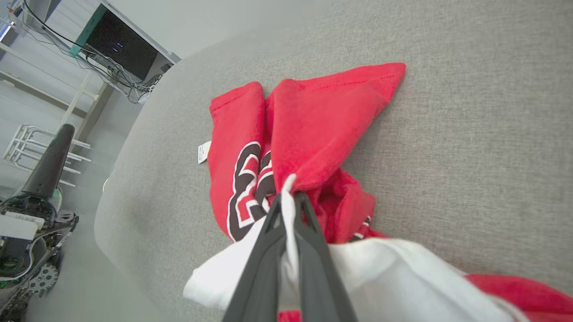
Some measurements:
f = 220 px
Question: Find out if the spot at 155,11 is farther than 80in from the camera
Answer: No.

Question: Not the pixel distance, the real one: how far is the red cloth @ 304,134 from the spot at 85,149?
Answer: The estimated distance from the spot at 85,149 to the red cloth @ 304,134 is 2760mm.

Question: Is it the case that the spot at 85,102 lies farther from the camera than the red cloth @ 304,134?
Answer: Yes.

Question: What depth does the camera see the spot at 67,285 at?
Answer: In this image, the depth of the spot at 67,285 is roughly 1465mm.

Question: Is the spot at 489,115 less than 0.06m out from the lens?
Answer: No.

